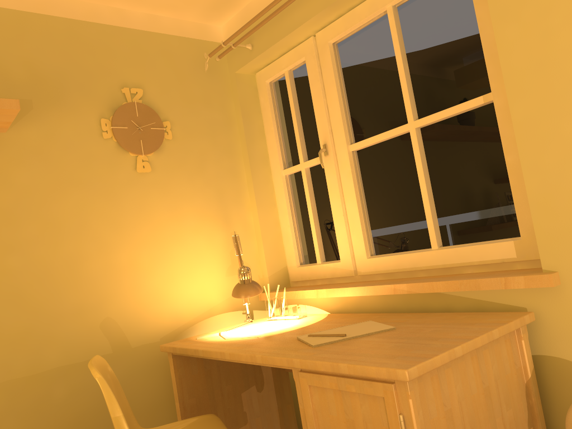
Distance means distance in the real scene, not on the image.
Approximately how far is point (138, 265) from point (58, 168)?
1.85ft

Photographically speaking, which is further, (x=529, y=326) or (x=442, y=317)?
(x=442, y=317)

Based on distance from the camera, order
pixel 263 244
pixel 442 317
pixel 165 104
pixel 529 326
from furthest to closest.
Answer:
pixel 263 244, pixel 165 104, pixel 442 317, pixel 529 326

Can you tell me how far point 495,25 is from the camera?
1.66 m

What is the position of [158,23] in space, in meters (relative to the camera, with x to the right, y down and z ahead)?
(-0.68, -1.02, 2.64)

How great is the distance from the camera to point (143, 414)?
2.26m

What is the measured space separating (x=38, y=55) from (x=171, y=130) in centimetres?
69

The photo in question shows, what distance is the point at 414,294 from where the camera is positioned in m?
2.00

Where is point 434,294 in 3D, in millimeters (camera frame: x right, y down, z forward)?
(578, 310, 1931)

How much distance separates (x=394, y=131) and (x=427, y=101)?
195mm

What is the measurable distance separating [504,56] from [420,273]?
939mm

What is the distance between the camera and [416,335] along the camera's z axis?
1544mm

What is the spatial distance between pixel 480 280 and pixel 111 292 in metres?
1.57

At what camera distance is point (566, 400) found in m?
1.58

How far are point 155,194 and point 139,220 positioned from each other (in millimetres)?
157

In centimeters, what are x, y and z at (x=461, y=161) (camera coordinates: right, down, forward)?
(69, -21, 196)

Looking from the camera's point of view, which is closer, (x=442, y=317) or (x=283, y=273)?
(x=442, y=317)

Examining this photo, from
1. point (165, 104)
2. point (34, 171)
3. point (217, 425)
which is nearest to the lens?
point (217, 425)

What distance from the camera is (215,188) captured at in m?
2.70

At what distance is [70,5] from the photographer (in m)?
2.36

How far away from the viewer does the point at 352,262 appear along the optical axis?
2.43 m

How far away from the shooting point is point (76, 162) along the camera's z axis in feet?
7.41

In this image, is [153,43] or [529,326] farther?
[153,43]
